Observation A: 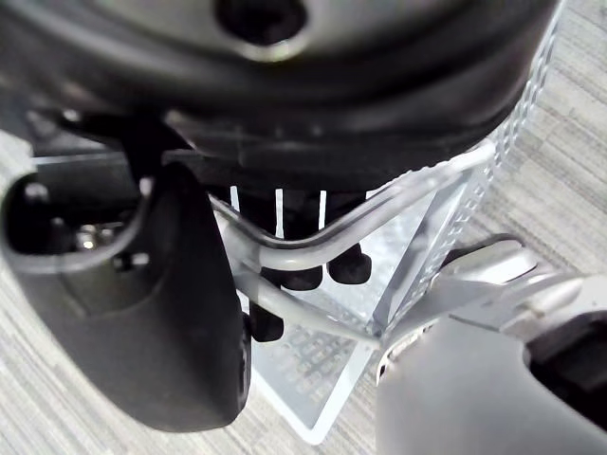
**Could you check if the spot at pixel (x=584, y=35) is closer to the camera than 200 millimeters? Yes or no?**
No

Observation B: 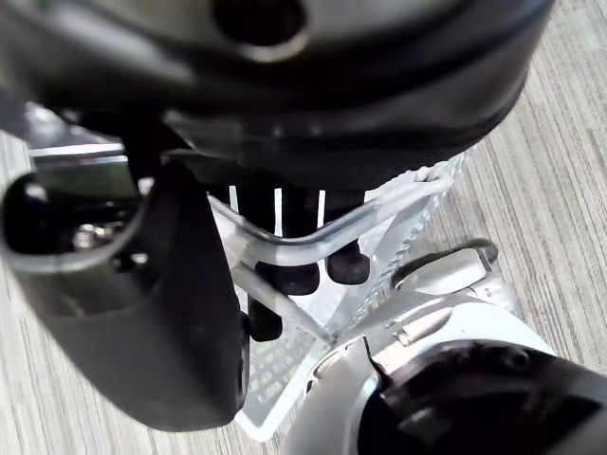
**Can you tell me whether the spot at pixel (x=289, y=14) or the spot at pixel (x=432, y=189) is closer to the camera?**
The spot at pixel (x=289, y=14)

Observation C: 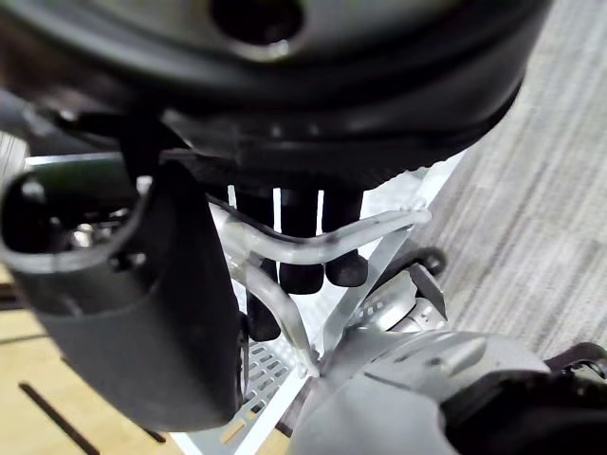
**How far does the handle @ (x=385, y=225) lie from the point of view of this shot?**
109 millimeters

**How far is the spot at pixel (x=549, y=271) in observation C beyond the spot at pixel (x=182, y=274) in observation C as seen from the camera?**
525 millimeters

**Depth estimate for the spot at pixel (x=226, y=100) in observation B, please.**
46 millimeters

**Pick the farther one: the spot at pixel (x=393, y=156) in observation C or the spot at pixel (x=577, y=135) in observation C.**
The spot at pixel (x=577, y=135) in observation C

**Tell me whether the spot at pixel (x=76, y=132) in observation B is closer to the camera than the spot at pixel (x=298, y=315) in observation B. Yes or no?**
Yes

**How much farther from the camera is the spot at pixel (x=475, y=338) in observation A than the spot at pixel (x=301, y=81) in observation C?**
153 millimeters

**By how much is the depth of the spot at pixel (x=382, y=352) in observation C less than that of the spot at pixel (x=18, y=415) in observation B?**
507 millimeters

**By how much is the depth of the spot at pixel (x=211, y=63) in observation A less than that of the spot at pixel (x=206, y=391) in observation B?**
32 millimeters

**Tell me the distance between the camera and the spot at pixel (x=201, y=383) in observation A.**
75 millimeters

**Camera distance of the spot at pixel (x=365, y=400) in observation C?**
122 millimeters

